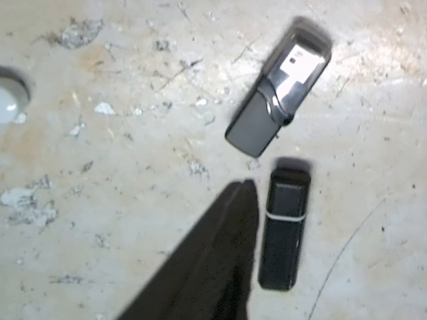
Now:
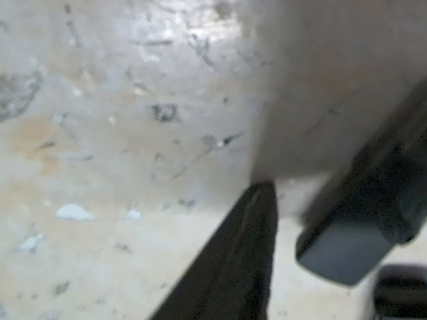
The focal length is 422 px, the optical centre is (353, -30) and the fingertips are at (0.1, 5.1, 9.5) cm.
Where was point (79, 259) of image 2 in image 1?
[101, 144]
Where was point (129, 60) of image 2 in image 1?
[148, 14]
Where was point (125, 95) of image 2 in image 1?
[143, 34]
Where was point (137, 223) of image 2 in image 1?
[139, 118]
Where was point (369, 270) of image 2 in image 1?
[266, 149]
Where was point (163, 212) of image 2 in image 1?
[154, 110]
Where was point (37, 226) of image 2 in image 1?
[82, 118]
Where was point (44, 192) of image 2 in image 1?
[91, 93]
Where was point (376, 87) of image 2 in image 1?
[269, 34]
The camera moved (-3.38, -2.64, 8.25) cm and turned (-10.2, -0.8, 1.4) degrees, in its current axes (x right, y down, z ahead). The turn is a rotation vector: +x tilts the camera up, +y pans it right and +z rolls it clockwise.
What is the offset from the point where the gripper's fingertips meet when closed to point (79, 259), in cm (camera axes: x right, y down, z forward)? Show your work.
Match in image 1: (101, 144)
Lens distortion: small
Corrected for the turn = (101, 144) rotated by (10.2, 0.8, -1.4) degrees = (126, 66)
Disparity in y = 66 - 259 = -193 px
Pixels from centre = 66 - (-30) = 96 px
Depth = (focal length × move down - pixels from centre × move ahead) / disparity = (422 × (-2.64) - 96 × 8.25) / (-193) = (-1114.08 - 792) / (-193) = -1906.08 / (-193) = 9.9 cm
Right of the camera ≈ -6.4 cm
Down from the camera ≈ 6.3 cm
From the fingertips = (right, down, depth) - fingertips = (-6.4, 6.3, 9.9) - (0.1, 5.1, 9.5) = (-6.5, 1.2, 0.4) cm
Between the fingers? no
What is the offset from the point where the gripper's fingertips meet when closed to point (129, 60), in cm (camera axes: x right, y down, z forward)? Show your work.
Match in image 1: (148, 14)
Lens distortion: small
Corrected for the turn = (148, 14) rotated by (10.2, 0.8, -1.4) degrees = (156, -56)
Disparity in y = -56 - 60 = -116 px
Pixels from centre = -56 - (-30) = -26 px
Depth = (focal length × move down - pixels from centre × move ahead) / disparity = (422 × (-2.64) - (-26) × 8.25) / (-116) = (-1114.08 - (-214.5)) / (-116) = -899.58 / (-116) = 7.8 cm
Right of the camera = (x - centre x) × depth / focal length = (129 - 353) × 7.8 / 422 = -4.1 cm
Down from the camera = (y - centre y) × depth / focal length = (60 - (-30)) × 7.8 / 422 = 1.7 cm
From the fingertips = (right, down, depth) - fingertips = (-4.1, 1.7, 7.8) - (0.1, 5.1, 9.5) = (-4.2, -3.4, -1.7) cm
Between the fingers? no
